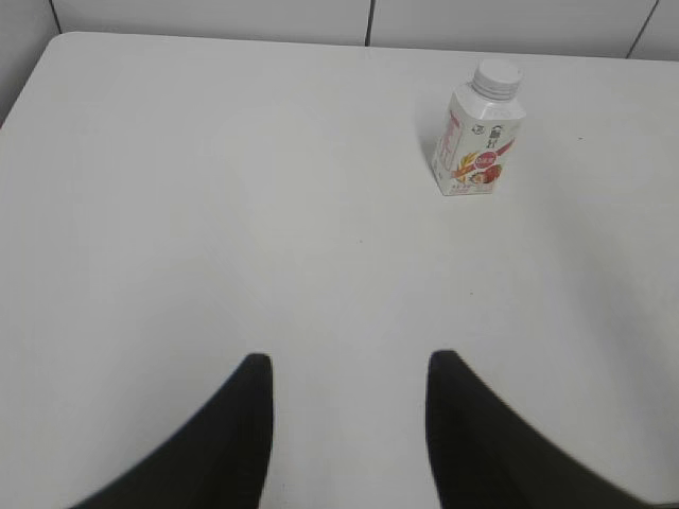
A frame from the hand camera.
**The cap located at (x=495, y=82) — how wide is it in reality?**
It's about 1.4 in across.

